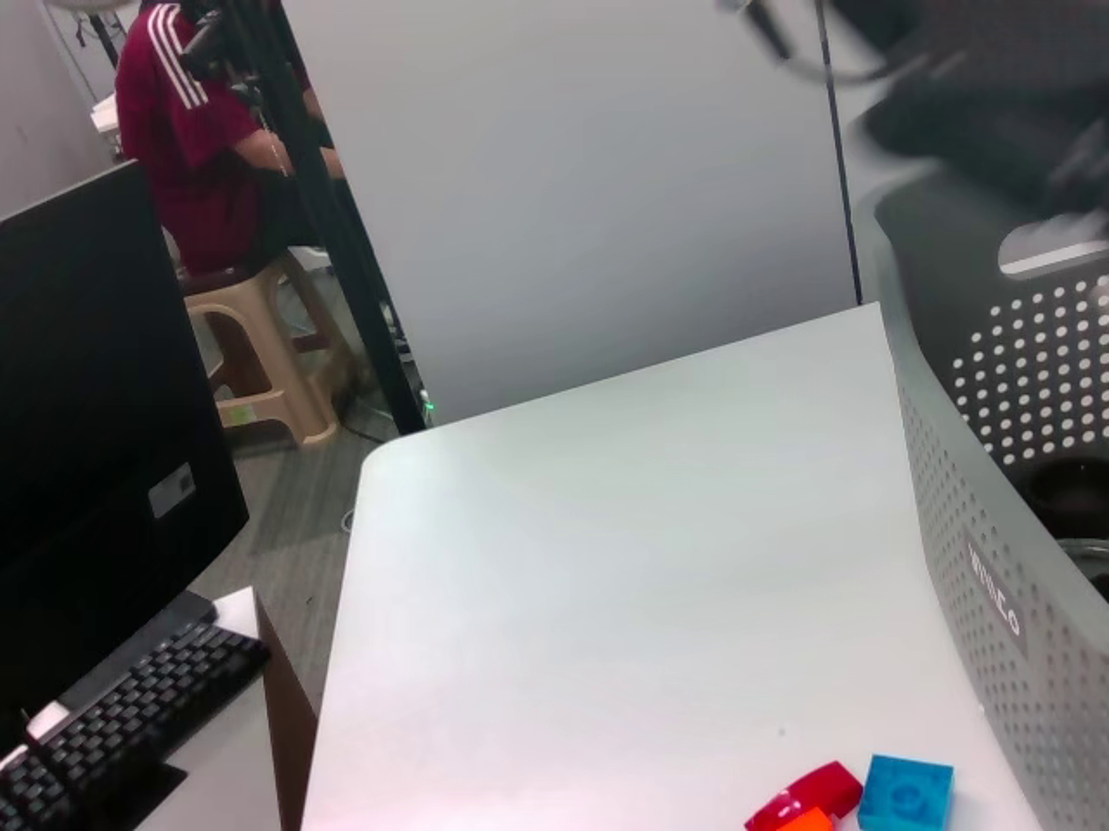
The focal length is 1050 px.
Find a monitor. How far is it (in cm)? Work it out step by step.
Location: (104, 416)
Edge pixels: (124, 163), (124, 639)
Size in the image = 639 - 163 = 476 px
Real size ~ 38.1 cm
Depth = focal length * real size / size in the image = 1050 * 38.1 / 476 = 84.0 cm
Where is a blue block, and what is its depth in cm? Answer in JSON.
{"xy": [903, 792], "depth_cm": 41.1}
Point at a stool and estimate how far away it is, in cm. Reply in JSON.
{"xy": [274, 348], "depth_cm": 239.8}
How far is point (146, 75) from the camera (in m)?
2.004
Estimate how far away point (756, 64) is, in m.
0.811
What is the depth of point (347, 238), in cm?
120.0
